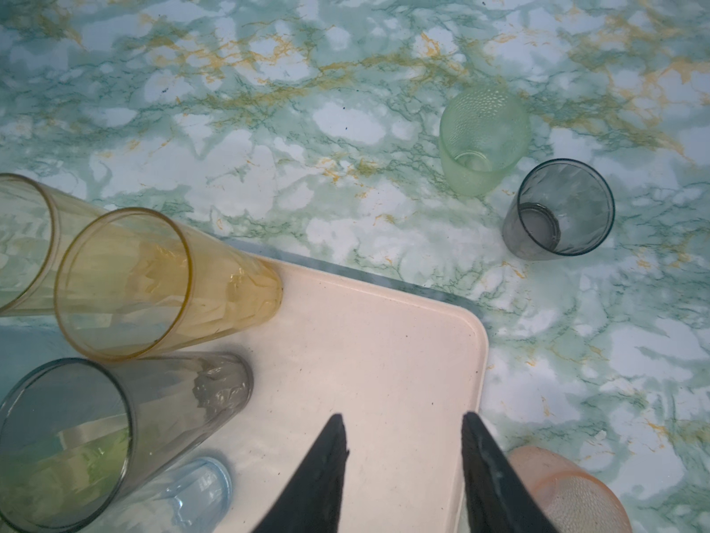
To reach the short faceted grey tumbler at [63, 431], the hand has to go left.
The forward distance from the fingertips along the tool axis to the short faceted grey tumbler at [63, 431] is 2 inches.
